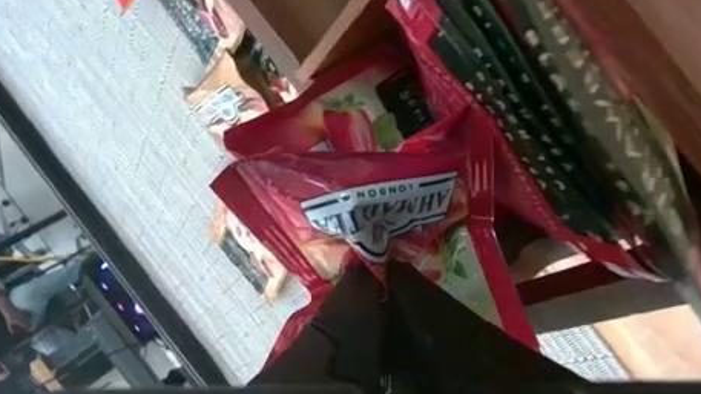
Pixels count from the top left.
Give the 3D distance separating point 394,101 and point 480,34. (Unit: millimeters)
approx. 42 millimetres

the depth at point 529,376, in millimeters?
approx. 60 millimetres

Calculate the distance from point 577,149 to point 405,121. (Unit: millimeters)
approx. 45 millimetres

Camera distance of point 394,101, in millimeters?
approx. 130 millimetres

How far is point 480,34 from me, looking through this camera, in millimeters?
approx. 90 millimetres

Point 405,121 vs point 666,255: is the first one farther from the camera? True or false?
true

